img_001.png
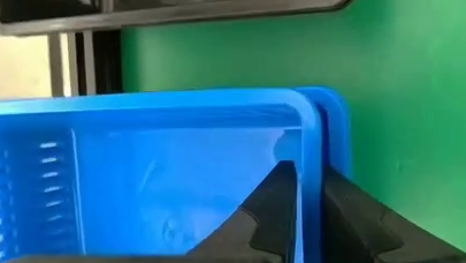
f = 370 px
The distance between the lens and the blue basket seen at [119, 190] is 201 millimetres.
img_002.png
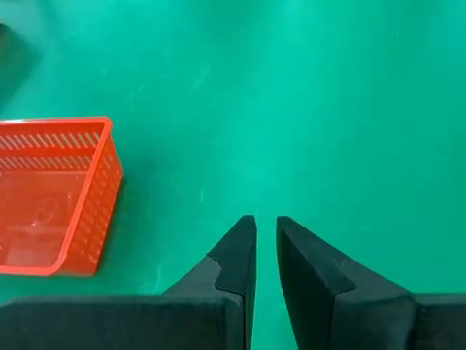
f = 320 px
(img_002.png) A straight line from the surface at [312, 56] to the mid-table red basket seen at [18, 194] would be 303 millimetres long.
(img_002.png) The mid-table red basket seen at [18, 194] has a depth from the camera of 273 millimetres.
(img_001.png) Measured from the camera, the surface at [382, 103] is 144 millimetres away.
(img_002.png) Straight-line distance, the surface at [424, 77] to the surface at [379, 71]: 39 millimetres.
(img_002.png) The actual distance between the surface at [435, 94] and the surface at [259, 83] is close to 155 millimetres.
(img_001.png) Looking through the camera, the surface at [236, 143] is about 163 millimetres away.
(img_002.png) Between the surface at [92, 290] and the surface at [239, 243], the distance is 184 millimetres.
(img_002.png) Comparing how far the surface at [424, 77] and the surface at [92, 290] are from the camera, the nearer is the surface at [92, 290].
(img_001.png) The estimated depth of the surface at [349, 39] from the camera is 148 millimetres.
